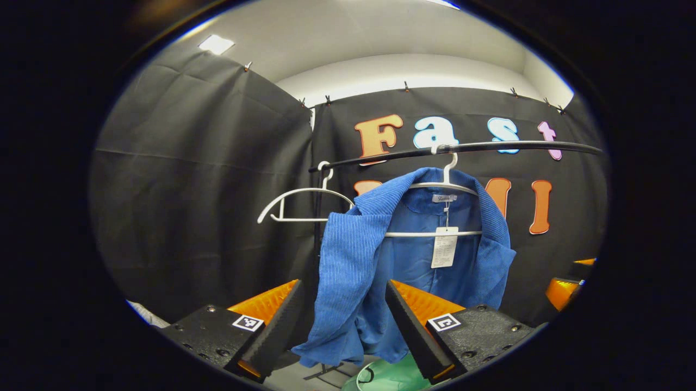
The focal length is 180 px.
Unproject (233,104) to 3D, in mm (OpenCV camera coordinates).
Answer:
(-510, -478, 544)

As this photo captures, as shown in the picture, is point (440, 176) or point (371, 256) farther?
point (440, 176)

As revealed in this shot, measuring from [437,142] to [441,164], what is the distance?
5.33 inches

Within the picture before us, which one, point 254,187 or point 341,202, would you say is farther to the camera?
point 341,202

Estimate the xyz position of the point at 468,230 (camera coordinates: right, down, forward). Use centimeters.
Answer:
(25.2, 7.6, 29.3)

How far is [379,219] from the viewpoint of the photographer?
0.220 meters

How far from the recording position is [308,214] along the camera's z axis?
0.963 metres

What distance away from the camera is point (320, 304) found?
0.138 meters

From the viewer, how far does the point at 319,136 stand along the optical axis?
107.0 cm

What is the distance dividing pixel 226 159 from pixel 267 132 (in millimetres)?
301

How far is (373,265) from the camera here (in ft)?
0.631

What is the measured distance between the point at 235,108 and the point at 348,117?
67.3 cm

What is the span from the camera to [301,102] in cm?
101.4

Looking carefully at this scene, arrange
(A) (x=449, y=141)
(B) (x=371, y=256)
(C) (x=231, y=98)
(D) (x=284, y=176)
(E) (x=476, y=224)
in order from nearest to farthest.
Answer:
(B) (x=371, y=256)
(E) (x=476, y=224)
(C) (x=231, y=98)
(A) (x=449, y=141)
(D) (x=284, y=176)

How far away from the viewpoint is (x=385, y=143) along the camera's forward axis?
0.851m

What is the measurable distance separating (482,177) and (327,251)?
788 millimetres

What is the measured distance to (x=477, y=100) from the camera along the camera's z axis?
0.615m

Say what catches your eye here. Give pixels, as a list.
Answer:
- blue jacket (380, 255)
